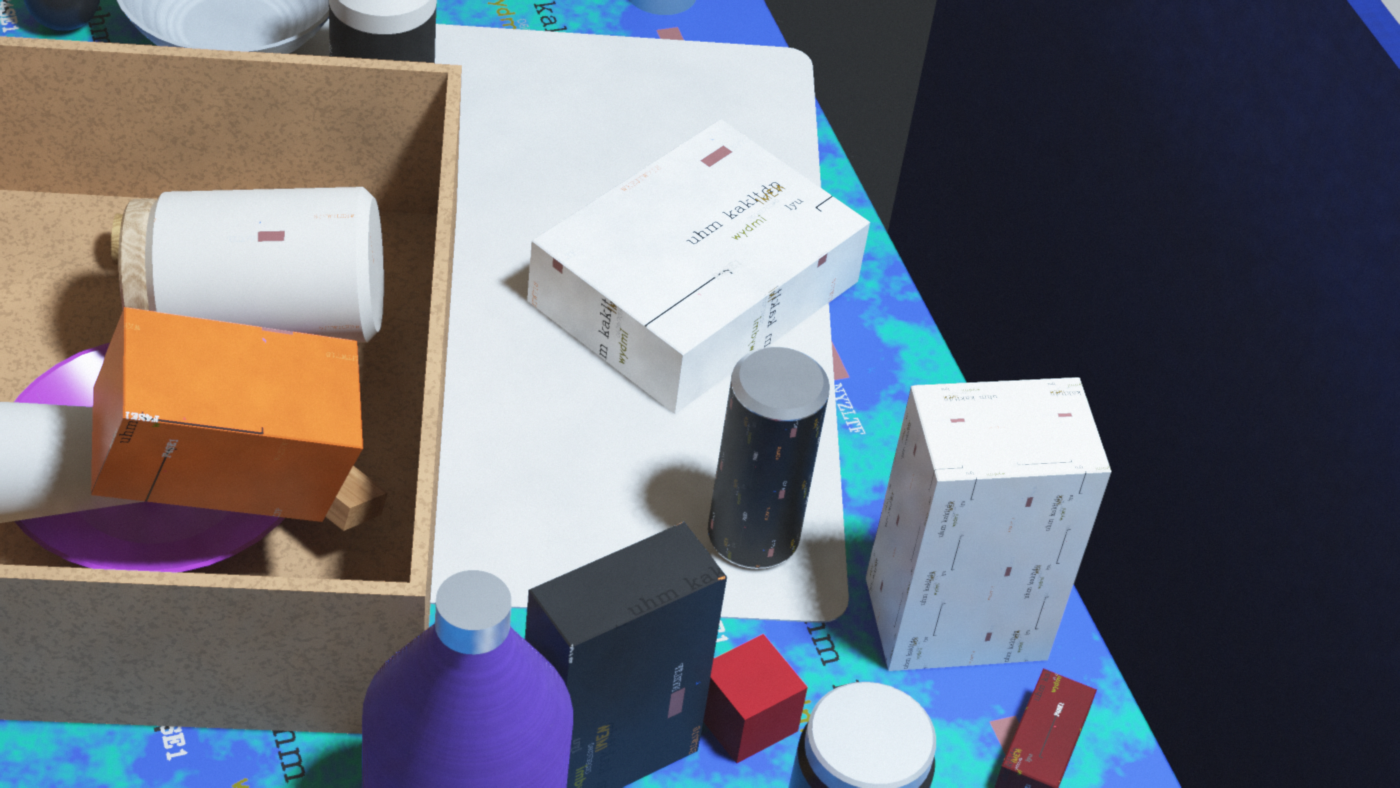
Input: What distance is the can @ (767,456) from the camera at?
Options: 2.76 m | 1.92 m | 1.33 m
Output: 1.33 m
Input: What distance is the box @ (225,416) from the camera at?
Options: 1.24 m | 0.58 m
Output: 1.24 m
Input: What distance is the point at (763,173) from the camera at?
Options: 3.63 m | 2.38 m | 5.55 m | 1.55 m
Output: 1.55 m
